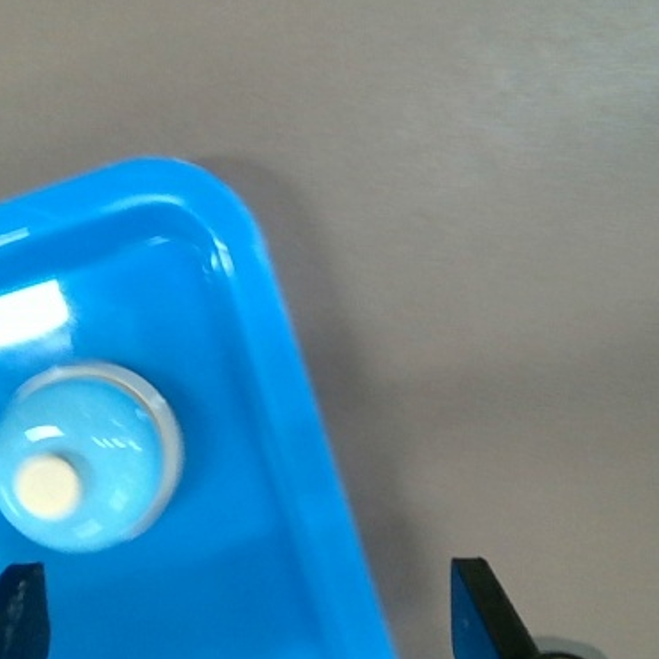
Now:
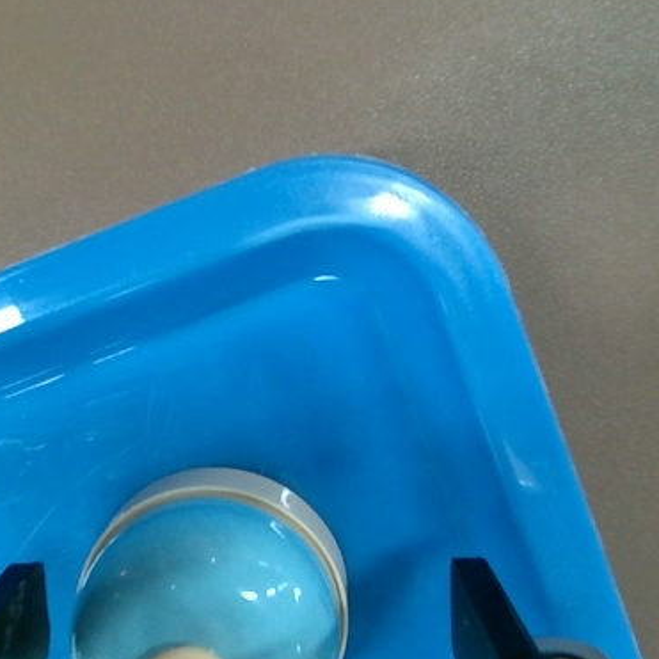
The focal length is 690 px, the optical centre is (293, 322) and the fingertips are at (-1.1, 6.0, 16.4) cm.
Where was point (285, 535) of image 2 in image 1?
[130, 404]
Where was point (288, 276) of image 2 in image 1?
[136, 235]
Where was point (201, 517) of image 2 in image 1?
[83, 388]
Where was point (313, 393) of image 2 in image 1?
[164, 317]
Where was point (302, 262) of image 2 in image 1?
[151, 226]
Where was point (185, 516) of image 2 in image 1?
[74, 386]
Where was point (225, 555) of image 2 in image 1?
[91, 411]
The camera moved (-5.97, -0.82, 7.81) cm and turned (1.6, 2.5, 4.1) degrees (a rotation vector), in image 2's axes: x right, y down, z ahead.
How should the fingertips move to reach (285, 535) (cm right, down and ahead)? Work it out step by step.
Match in image 1: (130, 404)
Lens distortion: small
Corrected for the turn = (130, 404) rotated by (-1.6, -2.5, -4.1) degrees = (104, 437)
Parallax in x = 104 − 285 = -181 px
Pixels from centre = 104 − 293 = -189 px
Depth = (focal length × move right − pixels from centre × move ahead) ÷ parallax = (690 × (-5.97) − (-189) × 7.81) ÷ (-181) = (-4119.3 − (-1476.09)) ÷ (-181) = -2643.21 ÷ (-181) = 14.6 cm
Right of the camera = (x − centre x) × depth ÷ focal length = (285 − 293) × 14.6 ÷ 690 = -0.2 cm
Down from the camera = (y − centre y) × depth ÷ focal length = (535 − 322) × 14.6 ÷ 690 = 4.5 cm
From the fingertips = (right, down, depth) − fingertips = (-0.2, 4.5, 14.6) − (-1.1, 6.0, 16.4) = (0.9, -1.5, -1.8) cm
Would closing now pinch that exact spot? maybe
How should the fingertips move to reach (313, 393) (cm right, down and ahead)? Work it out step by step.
Match in image 1: (164, 317)
Lens distortion: small
Corrected for the turn = (164, 317) rotated by (-1.6, -2.5, -4.1) degrees = (133, 347)
Parallax in x = 133 − 313 = -180 px
Pixels from centre = 133 − 293 = -160 px
Depth = (focal length × move right − pixels from centre × move ahead) ÷ parallax = (690 × (-5.97) − (-160) × 7.81) ÷ (-180) = (-4119.3 − (-1249.6)) ÷ (-180) = -2869.7 ÷ (-180) = 15.9 cm
Right of the camera = (x − centre x) × depth ÷ focal length = (313 − 293) × 15.9 ÷ 690 = 0.5 cm
Down from the camera = (y − centre y) × depth ÷ focal length = (393 − 322) × 15.9 ÷ 690 = 1.6 cm
From the fingertips = (right, down, depth) − fingertips = (0.5, 1.6, 15.9) − (-1.1, 6.0, 16.4) = (1.6, -4.4, -0.5) cm
Would closing now pinch that exact spot? no
